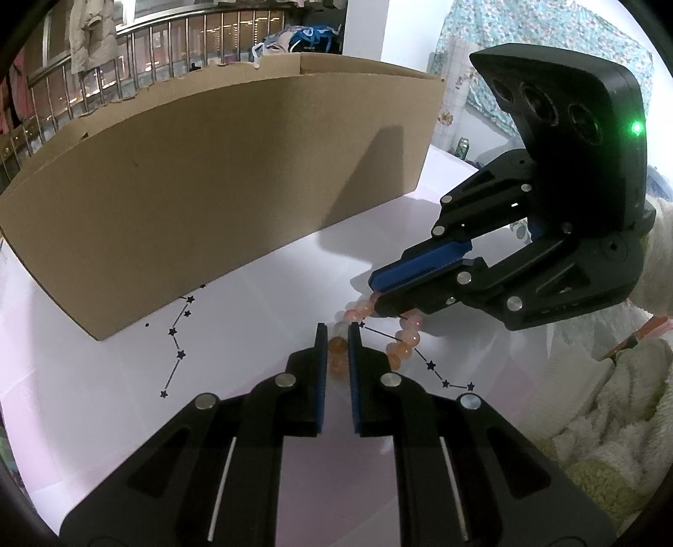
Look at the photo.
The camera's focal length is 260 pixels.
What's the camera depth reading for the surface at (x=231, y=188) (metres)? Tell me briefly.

Approximately 0.117 m.

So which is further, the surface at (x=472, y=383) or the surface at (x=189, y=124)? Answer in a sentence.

The surface at (x=472, y=383) is farther.

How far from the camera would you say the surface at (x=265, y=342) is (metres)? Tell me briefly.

Around 0.132 m.

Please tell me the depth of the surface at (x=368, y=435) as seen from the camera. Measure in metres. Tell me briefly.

About 0.068 m from the camera.

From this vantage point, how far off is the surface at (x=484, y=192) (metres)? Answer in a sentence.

The surface at (x=484, y=192) sits about 0.132 m away.

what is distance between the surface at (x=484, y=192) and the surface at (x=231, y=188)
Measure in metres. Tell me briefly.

Straight line: 0.141 m.

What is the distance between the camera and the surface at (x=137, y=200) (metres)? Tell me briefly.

Somewhere near 0.086 m.

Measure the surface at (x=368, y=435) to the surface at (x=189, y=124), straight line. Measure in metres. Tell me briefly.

About 0.130 m.

